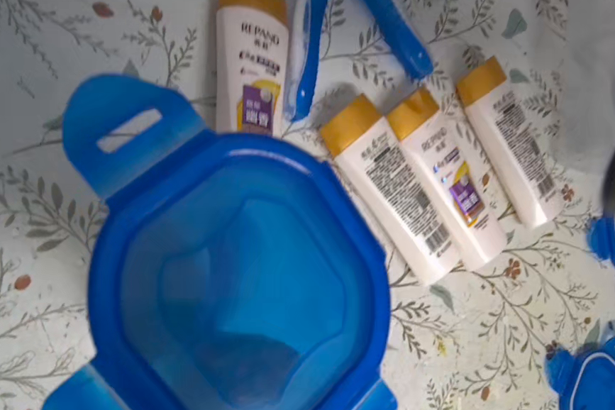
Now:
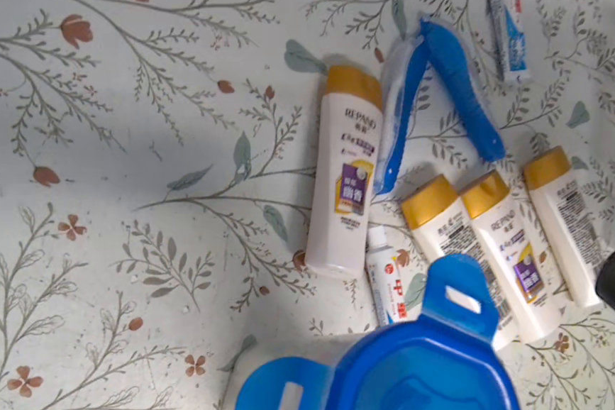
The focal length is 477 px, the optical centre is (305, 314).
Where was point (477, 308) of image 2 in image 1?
moved
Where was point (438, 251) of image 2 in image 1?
[364, 178]
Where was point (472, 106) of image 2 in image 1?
[392, 16]
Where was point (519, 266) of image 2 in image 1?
[456, 187]
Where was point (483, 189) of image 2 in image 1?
[409, 107]
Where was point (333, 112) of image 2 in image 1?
[228, 28]
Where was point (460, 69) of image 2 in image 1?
out of view
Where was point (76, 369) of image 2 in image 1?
out of view
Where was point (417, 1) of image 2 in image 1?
out of view
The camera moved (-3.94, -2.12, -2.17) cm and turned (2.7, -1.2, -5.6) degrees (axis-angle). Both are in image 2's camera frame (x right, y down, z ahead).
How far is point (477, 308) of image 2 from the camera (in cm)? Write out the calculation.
In image 1: it moved, so can't triangulate
Estimated depth ≈ 16.4 cm
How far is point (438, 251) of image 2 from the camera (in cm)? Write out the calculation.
In image 1: (364, 178)
Lens distortion: small, but non-square pixels can throw off triangulation
Estimated depth ≈ 31.7 cm
